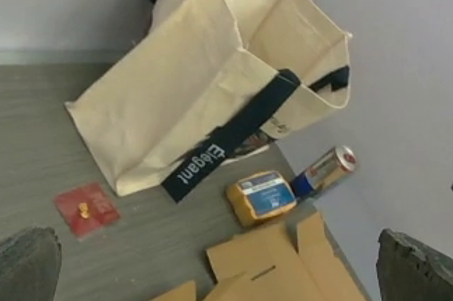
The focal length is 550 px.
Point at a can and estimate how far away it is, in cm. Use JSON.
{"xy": [331, 167], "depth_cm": 85.3}
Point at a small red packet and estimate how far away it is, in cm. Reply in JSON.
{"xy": [84, 207], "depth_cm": 67.6}
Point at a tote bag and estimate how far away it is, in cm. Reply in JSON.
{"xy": [237, 65], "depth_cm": 59.9}
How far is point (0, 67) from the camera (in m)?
0.717
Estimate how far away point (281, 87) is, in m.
0.627
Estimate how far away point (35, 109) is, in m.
0.714
